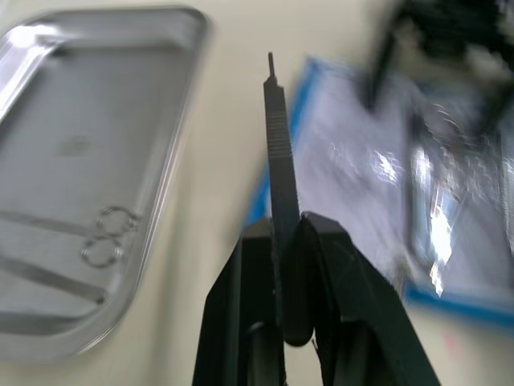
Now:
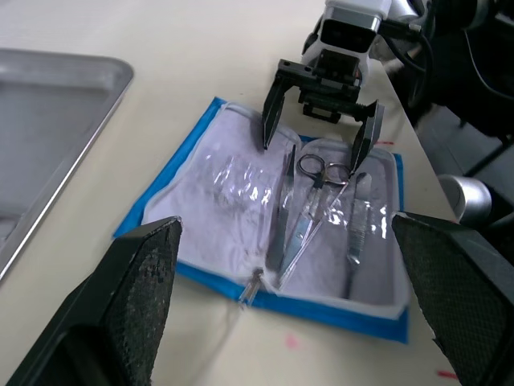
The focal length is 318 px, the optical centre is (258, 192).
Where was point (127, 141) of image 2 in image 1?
[217, 112]
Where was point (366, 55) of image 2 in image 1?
out of view
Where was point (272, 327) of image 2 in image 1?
[426, 321]
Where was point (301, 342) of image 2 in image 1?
[464, 338]
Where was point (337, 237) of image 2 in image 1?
[487, 211]
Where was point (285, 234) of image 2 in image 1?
[422, 211]
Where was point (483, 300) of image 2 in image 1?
on the gripper
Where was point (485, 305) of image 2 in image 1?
on the gripper
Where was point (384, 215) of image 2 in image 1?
out of view
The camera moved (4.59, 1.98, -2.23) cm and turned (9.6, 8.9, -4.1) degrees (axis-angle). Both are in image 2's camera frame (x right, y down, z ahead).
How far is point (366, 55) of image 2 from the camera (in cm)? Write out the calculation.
Match in image 1: out of view, so can't triangulate
Depth by eye ≈ 25.1 cm
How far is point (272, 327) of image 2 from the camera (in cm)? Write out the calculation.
Match in image 1: (426, 321)
Lens distortion: small
Without the rotation = (426, 321) rotated by (-9.6, -8.9, 4.1) degrees = (367, 387)
Parallax in x = 367 - 272 = 95 px
Pixels from centre = 367 - 258 = 109 px
Depth = (focal length · move right - pixels from centre · move ahead) / parallax = (318 · 4.59 - 109 · (-2.23)) / 95 = (1459.62 - (-243.07)) / 95 = 1702.69 / 95 = 17.9 cm
